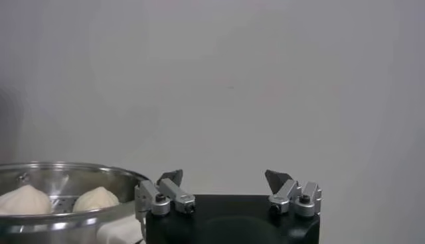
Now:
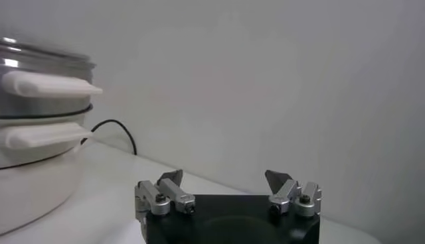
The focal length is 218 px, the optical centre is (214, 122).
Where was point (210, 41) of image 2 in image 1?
[243, 135]
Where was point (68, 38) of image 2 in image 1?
[116, 133]
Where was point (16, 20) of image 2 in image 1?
[75, 118]
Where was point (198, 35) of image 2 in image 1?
[232, 130]
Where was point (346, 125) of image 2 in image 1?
[393, 218]
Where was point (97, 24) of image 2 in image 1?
[141, 120]
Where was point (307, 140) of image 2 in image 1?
[353, 233]
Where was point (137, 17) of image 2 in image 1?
[177, 114]
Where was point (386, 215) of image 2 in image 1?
out of view
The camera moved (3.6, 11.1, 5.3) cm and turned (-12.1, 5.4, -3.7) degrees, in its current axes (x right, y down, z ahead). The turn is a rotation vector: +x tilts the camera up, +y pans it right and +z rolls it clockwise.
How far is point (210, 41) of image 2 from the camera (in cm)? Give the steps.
Same point in image 1: (243, 135)
Lens distortion: small
Without the rotation = (243, 135) rotated by (12.1, -5.4, 3.7) degrees = (223, 90)
Disparity in y = 90 − 41 = 49 px
Pixels from centre = 90 − 122 = -32 px
Depth = (focal length × move down − pixels from centre × move ahead) / disparity = (218 × 11.1 − (-32) × 5.3) / 49 = (2419.8 − (-169.6)) / 49 = 2589.4 / 49 = 52.8 cm
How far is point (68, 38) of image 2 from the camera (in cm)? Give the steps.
Same point in image 1: (116, 133)
Lens distortion: small
Without the rotation = (116, 133) rotated by (12.1, -5.4, 3.7) degrees = (89, 79)
Disparity in y = 79 − 38 = 41 px
Pixels from centre = 79 − 122 = -43 px
Depth = (focal length × move down − pixels from centre × move ahead) / disparity = (218 × 11.1 − (-43) × 5.3) / 41 = (2419.8 − (-227.9)) / 41 = 2647.7 / 41 = 64.6 cm
